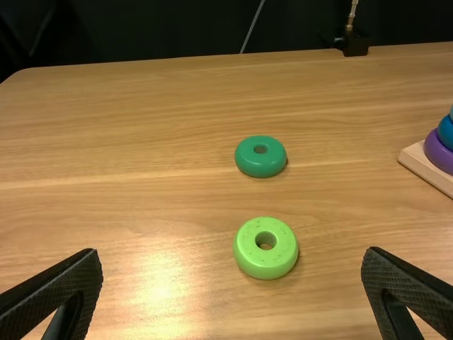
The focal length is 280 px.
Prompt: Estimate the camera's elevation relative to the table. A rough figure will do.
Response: The camera is at 21 centimeters.

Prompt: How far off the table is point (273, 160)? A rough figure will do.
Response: It's 2 centimeters up.

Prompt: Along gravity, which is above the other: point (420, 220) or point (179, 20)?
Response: Point (179, 20) is higher.

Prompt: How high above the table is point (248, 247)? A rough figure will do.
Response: It's 2 centimeters up.

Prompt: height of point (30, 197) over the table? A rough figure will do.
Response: Its height is 0 centimeters.

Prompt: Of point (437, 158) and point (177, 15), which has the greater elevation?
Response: It's point (177, 15).

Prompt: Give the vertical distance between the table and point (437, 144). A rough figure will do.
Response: It's 4 centimeters up.

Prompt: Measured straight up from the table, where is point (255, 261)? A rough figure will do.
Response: It's 2 centimeters up.

